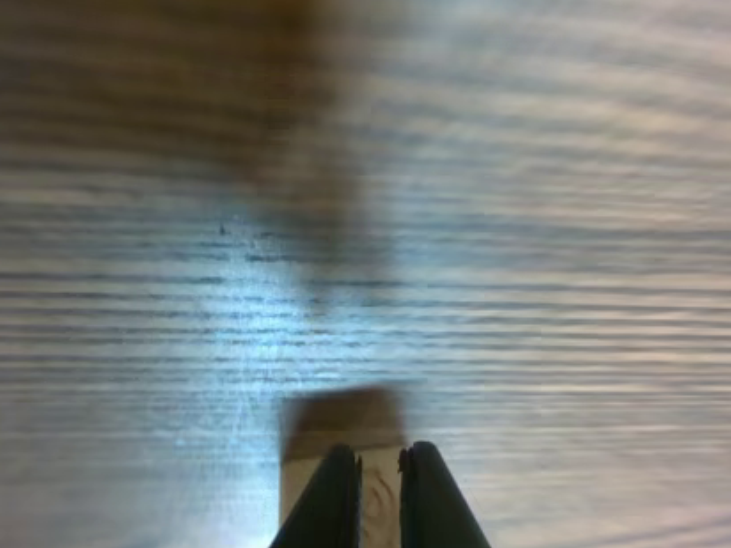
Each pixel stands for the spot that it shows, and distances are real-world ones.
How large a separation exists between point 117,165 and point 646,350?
0.111 metres

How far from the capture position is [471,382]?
0.124 m

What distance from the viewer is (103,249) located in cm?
9.7

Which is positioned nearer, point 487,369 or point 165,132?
point 165,132

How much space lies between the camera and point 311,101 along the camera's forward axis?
87 mm

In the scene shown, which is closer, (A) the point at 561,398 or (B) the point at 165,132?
(B) the point at 165,132

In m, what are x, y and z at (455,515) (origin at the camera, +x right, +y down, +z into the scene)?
(0.011, 0.029, 0.069)

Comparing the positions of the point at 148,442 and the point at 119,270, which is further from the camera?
the point at 148,442

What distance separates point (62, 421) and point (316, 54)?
0.292 feet

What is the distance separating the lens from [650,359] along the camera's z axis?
126 millimetres

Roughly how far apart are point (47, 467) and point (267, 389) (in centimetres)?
5.2

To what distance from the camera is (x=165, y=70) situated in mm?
82

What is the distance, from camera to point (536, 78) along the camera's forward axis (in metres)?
0.089

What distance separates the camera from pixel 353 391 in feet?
0.399

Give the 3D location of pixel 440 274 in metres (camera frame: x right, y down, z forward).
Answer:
(0.014, 0.000, 0.107)

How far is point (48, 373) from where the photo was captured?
110 millimetres

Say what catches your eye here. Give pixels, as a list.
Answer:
- cream block (378,502)

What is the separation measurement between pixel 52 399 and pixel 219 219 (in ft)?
0.175
